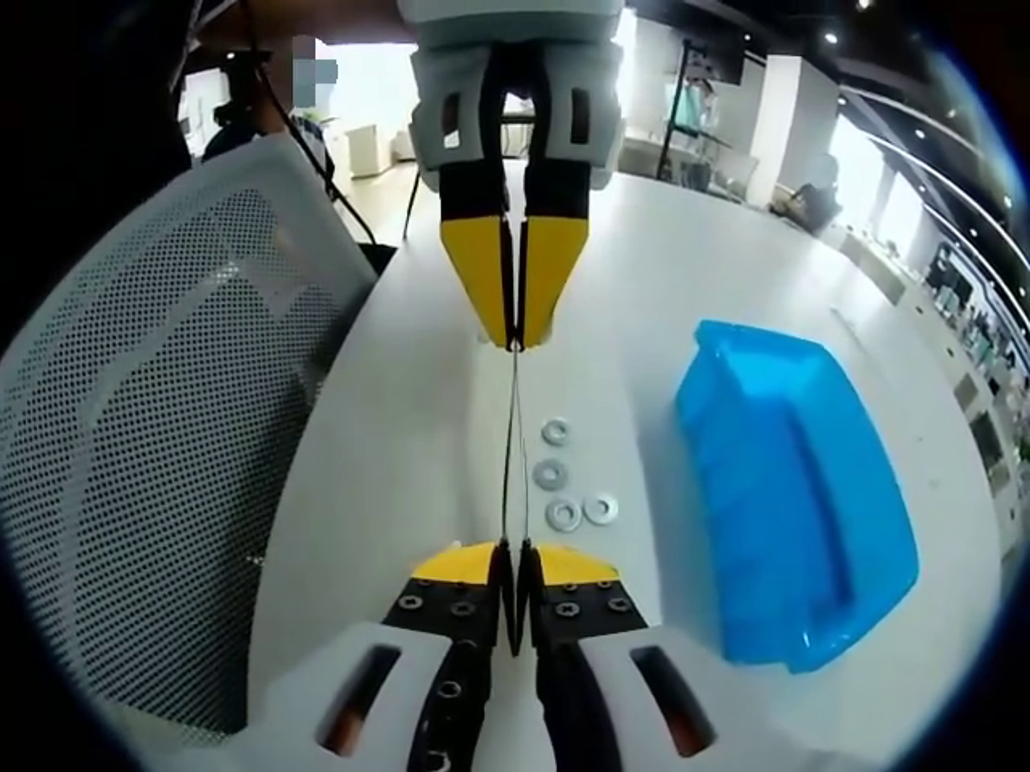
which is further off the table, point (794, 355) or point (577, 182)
Point (577, 182)
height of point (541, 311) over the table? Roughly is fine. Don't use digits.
Seven centimetres
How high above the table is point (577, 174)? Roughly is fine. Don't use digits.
Twelve centimetres
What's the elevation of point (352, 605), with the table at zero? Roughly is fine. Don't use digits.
Zero centimetres
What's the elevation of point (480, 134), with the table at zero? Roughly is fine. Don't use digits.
Thirteen centimetres
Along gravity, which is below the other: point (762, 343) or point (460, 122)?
Point (762, 343)
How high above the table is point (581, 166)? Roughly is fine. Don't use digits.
Twelve centimetres
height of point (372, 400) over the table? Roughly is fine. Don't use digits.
Zero centimetres
